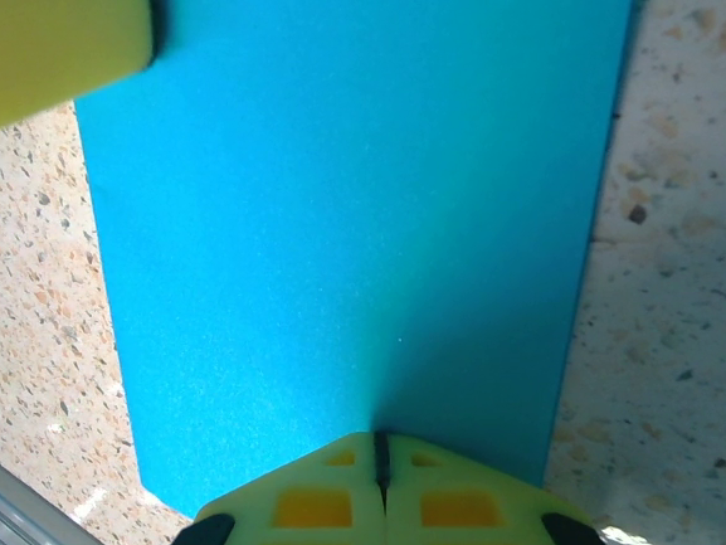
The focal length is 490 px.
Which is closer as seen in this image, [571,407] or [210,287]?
[571,407]

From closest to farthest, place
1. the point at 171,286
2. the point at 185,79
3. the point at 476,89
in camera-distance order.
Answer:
the point at 476,89 < the point at 185,79 < the point at 171,286

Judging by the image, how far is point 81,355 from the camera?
13.9 centimetres

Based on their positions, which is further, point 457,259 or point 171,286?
point 171,286

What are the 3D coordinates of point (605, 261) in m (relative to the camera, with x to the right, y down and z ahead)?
(0.031, -0.001, 0.061)

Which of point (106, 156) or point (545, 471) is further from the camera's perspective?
point (106, 156)

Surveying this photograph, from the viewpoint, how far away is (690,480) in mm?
65

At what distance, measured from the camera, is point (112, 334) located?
126 mm

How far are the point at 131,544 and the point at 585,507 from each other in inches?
6.30

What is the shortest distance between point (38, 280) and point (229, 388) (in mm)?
68

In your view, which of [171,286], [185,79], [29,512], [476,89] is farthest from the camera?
[29,512]

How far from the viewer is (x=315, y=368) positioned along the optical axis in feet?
0.304

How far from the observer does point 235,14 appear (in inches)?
2.93

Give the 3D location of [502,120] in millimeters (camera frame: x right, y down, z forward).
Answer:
(17, -19, 60)

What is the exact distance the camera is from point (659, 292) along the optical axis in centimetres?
5.9

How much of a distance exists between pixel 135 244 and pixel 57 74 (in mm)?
45

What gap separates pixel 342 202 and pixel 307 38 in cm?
2.4

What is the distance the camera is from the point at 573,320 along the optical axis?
0.065 meters

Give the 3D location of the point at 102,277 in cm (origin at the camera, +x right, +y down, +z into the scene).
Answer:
(-6.2, 0.1, 11.9)

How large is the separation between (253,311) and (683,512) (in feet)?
0.254

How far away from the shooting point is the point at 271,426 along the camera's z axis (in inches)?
4.19

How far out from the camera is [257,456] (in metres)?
0.113

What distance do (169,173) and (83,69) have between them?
2.5 centimetres
